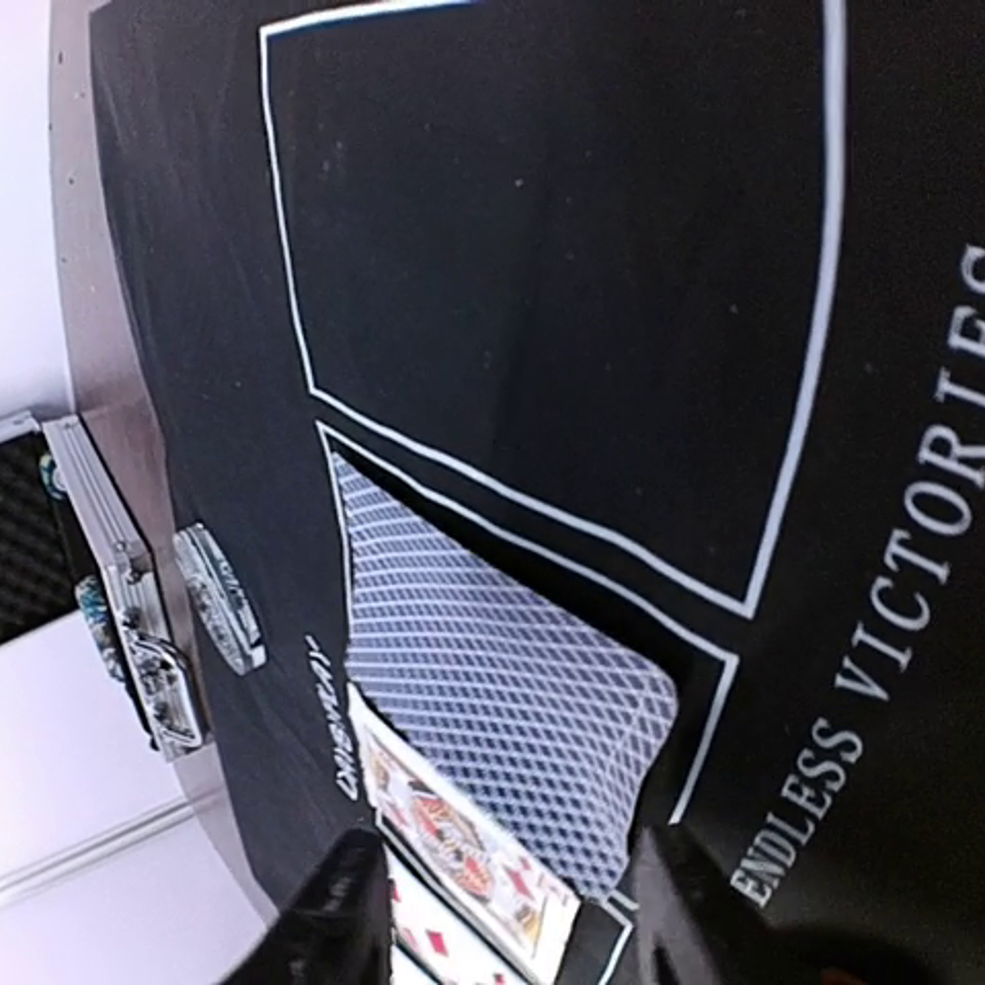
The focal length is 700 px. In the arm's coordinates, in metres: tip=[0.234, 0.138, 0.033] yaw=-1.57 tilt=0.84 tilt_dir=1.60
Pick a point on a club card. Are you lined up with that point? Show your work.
Club card: pixel (507, 893)
Where the gripper would land, going straight down: (613, 786)
Gap right in the picture ≈ -0.027 m
Gap up in the picture ≈ -0.066 m
Picture right, in the arm's axes = (cos(yaw), sin(yaw)) = (cos(-1.57), sin(-1.57)) = (0.001, -1.000)
Picture up, in the arm's axes = (-sin(yaw), cos(yaw)) = (1.000, 0.001)
Move = gap right × picture right + gap up × picture up = -0.027 × (0.001, -1.000) + (-0.066) × (1.000, 0.001) = (-0.066, 0.027) m
Target = tip + move = (0.234, 0.138) + (-0.066, 0.027) = (0.168, 0.165) m
Distance to move = √((-0.066)² + 0.027²) = 0.071 m
Lined up (within 0.02 m)? 0.071 ≥ 0.02, so no
